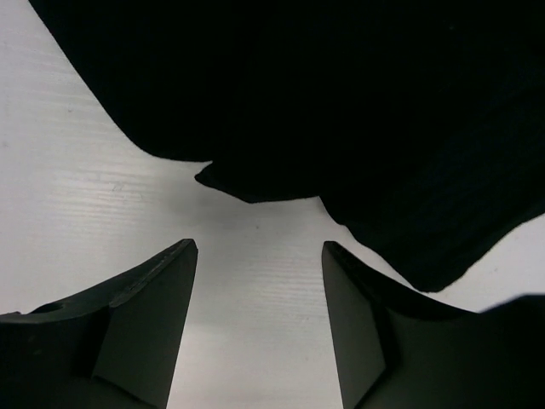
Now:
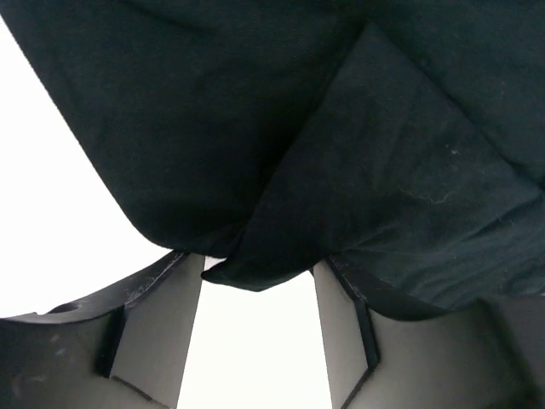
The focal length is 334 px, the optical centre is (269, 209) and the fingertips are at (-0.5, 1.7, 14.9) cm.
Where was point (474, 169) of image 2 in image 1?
[478, 44]
